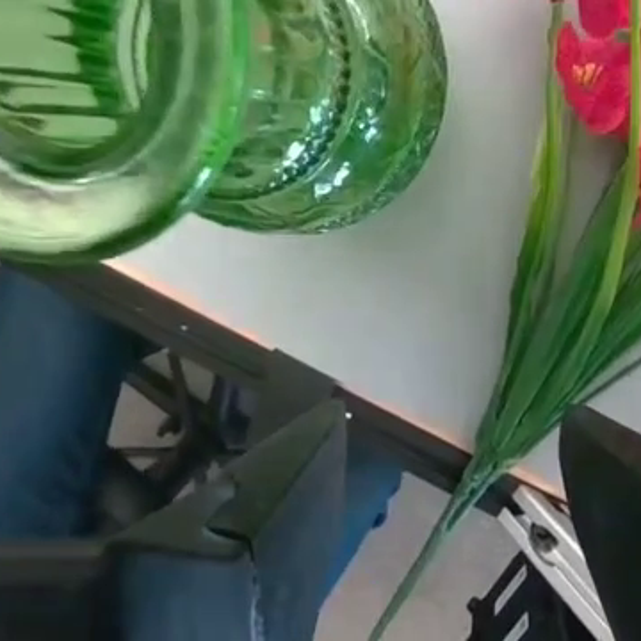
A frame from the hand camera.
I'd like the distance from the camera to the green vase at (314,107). 9.9cm.
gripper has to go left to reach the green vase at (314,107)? Yes.
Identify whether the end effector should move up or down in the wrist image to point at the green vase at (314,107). Up.
